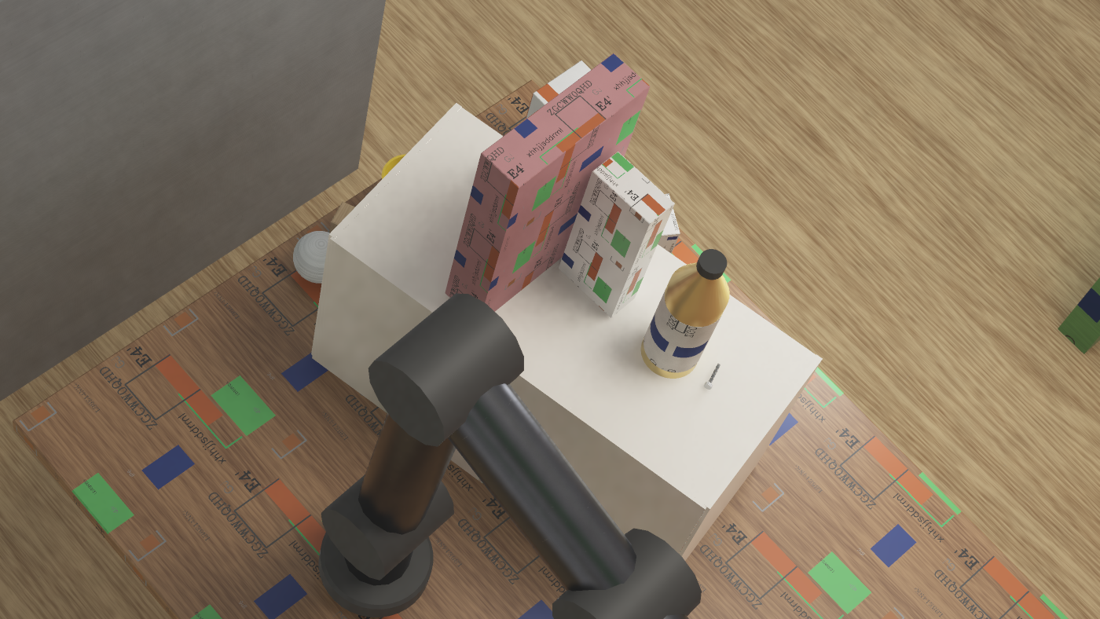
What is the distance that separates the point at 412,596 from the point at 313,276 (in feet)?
1.442

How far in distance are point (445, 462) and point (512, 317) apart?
0.260m

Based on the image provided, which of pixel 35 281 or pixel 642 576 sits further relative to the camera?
pixel 35 281

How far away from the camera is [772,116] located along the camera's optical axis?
3614 millimetres

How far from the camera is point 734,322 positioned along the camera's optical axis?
91.16 inches

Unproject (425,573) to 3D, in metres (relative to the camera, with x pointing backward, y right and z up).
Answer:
(-2.378, -0.147, -0.312)

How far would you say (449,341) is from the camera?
1891 millimetres

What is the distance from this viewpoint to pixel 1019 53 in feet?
12.423

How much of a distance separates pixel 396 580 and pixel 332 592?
0.076 metres

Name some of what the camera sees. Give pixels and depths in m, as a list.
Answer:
- box [615, 234]: 2.175 m

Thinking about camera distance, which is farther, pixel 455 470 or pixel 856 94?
pixel 856 94

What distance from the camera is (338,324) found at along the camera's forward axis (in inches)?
95.16

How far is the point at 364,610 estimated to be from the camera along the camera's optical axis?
2357 mm

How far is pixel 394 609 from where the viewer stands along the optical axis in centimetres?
236.3

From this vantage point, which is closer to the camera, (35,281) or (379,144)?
(35,281)

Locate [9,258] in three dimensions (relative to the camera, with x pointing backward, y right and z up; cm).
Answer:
(-277.8, -74.5, 7.1)

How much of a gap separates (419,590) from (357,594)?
7.4 centimetres

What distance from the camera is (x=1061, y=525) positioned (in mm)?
3309
